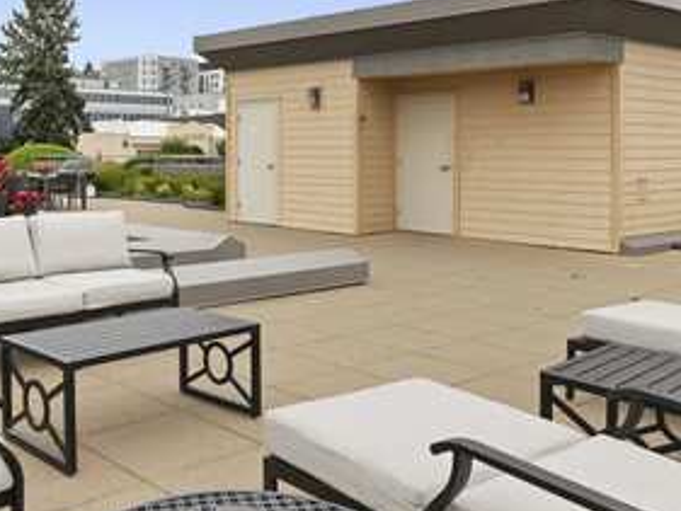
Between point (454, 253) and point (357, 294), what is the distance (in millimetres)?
3002

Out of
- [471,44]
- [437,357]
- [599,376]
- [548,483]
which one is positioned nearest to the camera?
[548,483]

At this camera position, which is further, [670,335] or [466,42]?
[466,42]

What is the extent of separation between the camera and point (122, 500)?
3.22 meters

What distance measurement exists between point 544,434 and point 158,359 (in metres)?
3.12

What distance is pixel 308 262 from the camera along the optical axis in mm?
7809

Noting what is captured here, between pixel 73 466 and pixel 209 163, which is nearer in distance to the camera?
pixel 73 466

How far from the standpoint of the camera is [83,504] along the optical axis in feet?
10.4

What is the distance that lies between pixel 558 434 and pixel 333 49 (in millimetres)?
10210

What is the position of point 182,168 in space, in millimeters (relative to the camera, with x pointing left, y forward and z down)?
(3899, 21588, -2168)

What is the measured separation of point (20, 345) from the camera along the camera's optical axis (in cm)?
383

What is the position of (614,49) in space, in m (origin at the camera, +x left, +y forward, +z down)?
(-3.10, 10.02, -2.34)

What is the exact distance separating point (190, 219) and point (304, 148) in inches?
101

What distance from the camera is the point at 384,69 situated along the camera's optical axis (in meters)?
11.7

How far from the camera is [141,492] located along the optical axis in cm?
328

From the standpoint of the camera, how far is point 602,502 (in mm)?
1770

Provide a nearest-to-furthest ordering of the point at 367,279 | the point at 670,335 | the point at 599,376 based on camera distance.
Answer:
the point at 599,376 → the point at 670,335 → the point at 367,279

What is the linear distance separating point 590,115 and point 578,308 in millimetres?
4130

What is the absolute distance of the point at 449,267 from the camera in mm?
9240

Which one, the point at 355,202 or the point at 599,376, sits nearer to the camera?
the point at 599,376

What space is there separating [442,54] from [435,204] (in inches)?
88.3

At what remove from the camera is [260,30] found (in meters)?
12.8

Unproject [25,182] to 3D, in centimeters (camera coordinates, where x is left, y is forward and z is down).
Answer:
(465, 1282, -108)
